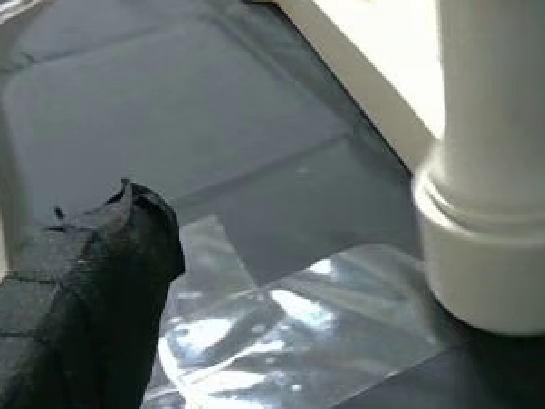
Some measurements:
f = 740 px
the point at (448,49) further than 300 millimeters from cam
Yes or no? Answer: No
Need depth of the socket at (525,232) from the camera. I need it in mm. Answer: 182 millimeters
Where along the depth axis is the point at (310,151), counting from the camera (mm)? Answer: 305 millimeters
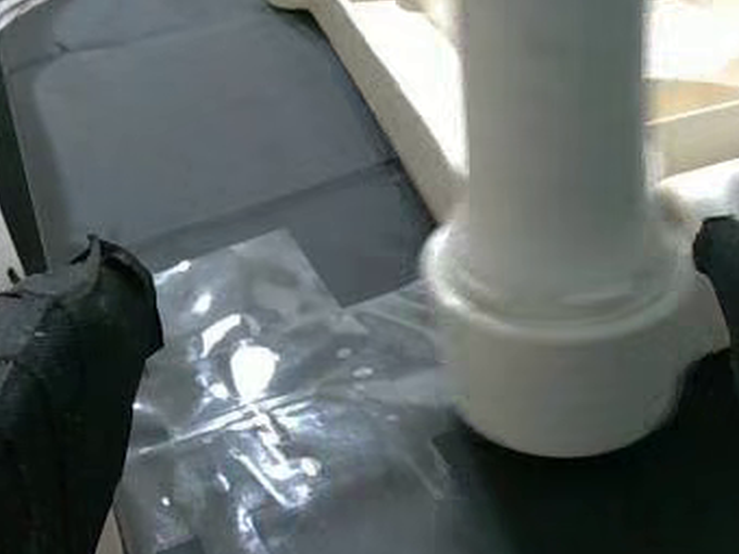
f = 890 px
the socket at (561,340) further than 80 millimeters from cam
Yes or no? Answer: Yes
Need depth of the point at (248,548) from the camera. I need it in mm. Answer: 188 millimeters
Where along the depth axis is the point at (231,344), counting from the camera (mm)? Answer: 242 millimeters
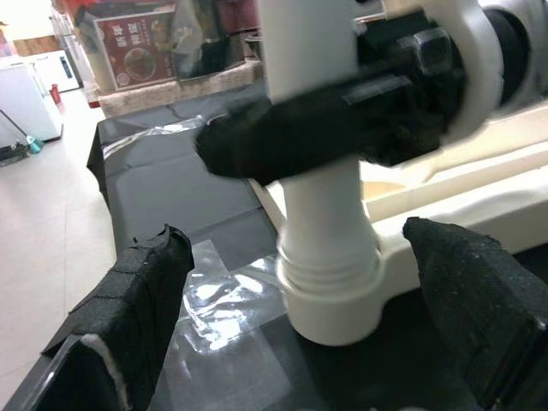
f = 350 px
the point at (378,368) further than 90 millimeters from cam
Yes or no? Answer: Yes
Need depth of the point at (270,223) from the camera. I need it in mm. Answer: 293 millimeters
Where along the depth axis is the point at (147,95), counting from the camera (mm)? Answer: 1010 millimeters
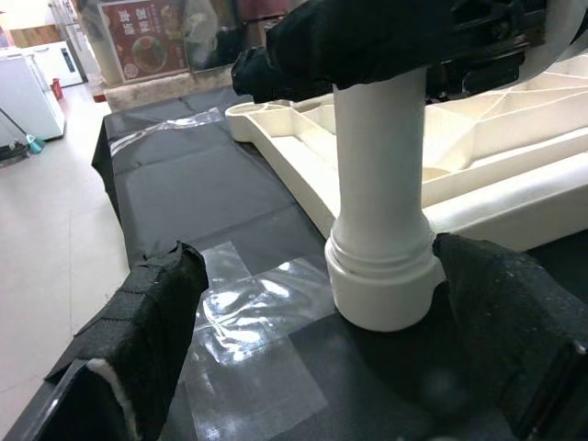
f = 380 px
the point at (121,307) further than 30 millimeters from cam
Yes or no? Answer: Yes
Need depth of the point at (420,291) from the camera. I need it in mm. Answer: 168 millimeters
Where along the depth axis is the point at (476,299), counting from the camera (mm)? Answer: 83 millimeters
